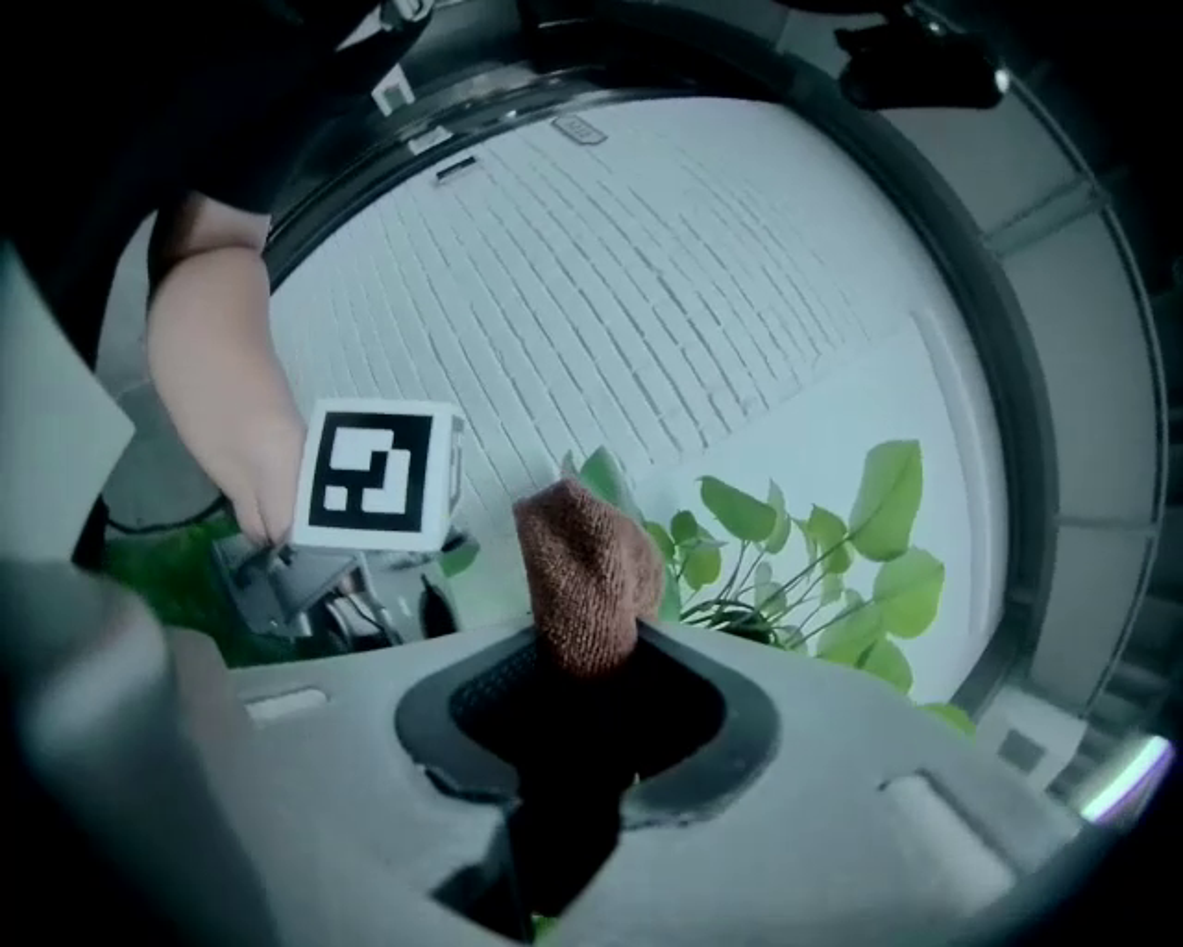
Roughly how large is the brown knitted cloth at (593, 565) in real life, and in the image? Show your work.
True size ~ 6.9 cm
Edge pixels: (576, 477), (614, 672)
Size in pixels = sqrt((614 - 576)**2 + (672 - 477)**2) = 199 px
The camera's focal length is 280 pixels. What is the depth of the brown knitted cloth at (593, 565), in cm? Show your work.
Depth = focal length * true size / size in pixels = 280 * 6.9 / 199 = 9.7 cm
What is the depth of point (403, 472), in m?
0.101
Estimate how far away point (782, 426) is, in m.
0.606
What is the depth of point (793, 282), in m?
0.610
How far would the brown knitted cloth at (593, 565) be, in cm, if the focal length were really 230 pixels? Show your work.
Depth = focal length * true size / size in pixels = 230 * 6.9 / 199 = 8.0 cm
